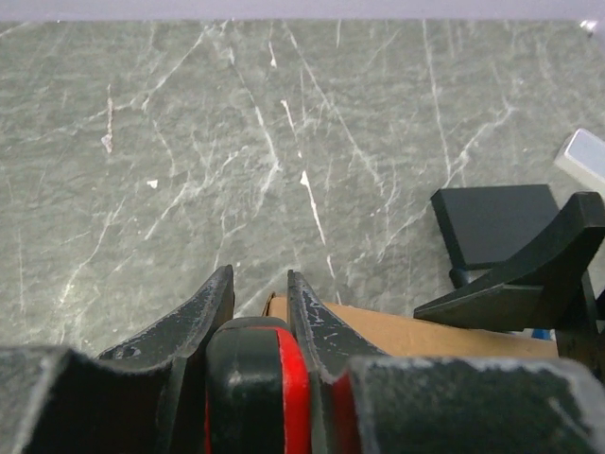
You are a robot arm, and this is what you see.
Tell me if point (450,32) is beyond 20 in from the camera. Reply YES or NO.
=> YES
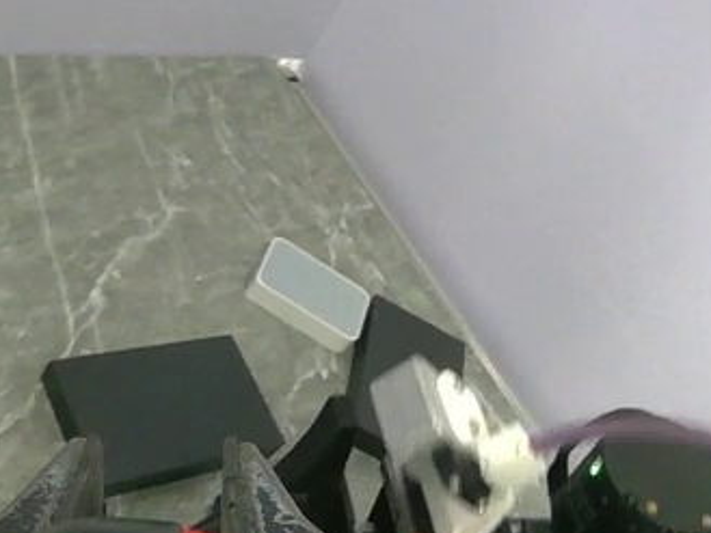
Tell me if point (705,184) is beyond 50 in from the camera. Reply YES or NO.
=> NO
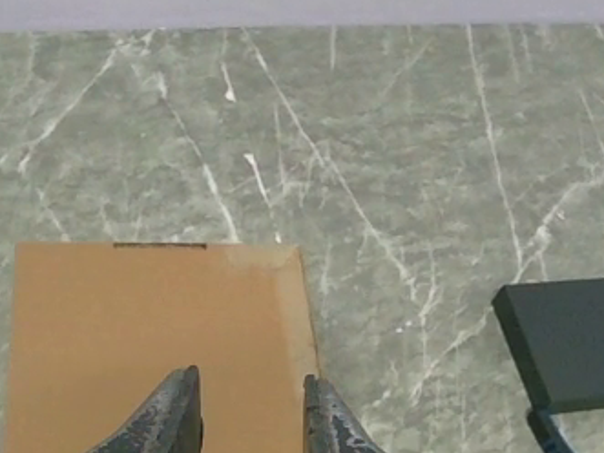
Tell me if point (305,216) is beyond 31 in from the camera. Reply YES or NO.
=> NO
